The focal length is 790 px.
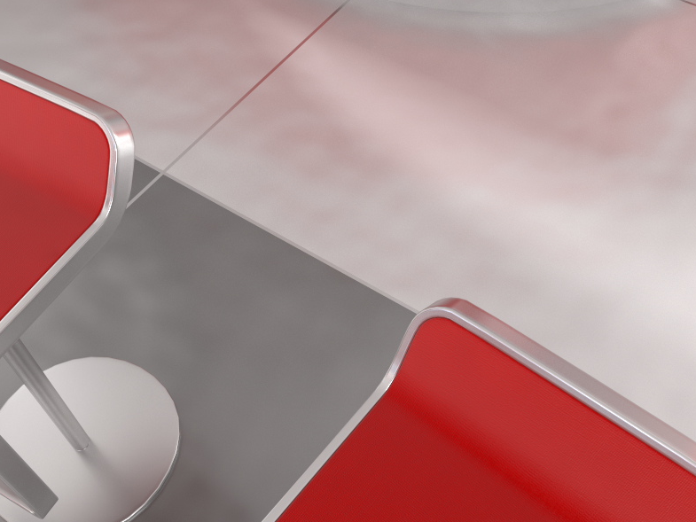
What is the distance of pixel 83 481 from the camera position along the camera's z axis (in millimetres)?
1631

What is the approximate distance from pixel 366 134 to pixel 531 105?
1.61 ft

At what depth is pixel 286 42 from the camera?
8.08 ft

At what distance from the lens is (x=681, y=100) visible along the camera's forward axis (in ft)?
7.55

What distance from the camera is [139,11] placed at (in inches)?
101

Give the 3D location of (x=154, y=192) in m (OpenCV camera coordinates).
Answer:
(-0.52, -0.18, 2.11)

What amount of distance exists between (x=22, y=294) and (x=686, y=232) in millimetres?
1632

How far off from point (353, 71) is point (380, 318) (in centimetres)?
88

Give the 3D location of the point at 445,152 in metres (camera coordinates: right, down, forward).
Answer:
(0.27, -0.30, 2.19)

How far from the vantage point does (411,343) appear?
92 centimetres

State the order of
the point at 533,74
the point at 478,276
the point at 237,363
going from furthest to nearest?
the point at 533,74 > the point at 478,276 > the point at 237,363

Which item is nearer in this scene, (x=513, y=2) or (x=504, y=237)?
(x=504, y=237)

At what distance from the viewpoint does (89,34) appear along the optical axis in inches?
98.3

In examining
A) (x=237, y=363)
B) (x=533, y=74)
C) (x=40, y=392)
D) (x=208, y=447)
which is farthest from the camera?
(x=533, y=74)

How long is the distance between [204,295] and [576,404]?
4.09ft

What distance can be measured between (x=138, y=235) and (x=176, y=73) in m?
0.62

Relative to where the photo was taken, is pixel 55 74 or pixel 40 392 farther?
pixel 55 74

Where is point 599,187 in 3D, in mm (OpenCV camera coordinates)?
(674, -197, 2109)

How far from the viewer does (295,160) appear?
217 cm

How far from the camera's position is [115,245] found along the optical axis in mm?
2006

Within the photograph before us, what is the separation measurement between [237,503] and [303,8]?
1.63m

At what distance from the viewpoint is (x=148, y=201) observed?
209 centimetres

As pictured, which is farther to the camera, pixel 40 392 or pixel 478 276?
pixel 478 276
